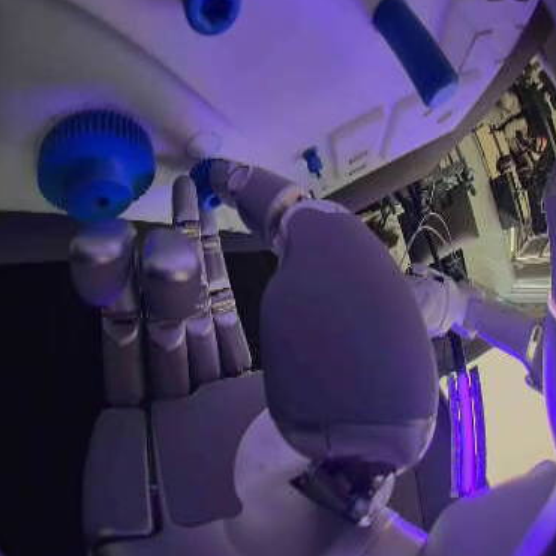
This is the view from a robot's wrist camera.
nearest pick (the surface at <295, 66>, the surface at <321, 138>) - The surface at <295, 66>.
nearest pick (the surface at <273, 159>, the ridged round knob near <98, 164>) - The ridged round knob near <98, 164>.
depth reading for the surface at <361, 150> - 187 millimetres.
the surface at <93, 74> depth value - 38 millimetres.
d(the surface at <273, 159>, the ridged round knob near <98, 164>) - 128 millimetres.
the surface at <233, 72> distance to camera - 63 millimetres.
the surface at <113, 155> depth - 61 millimetres.
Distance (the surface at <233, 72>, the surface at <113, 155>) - 58 millimetres.
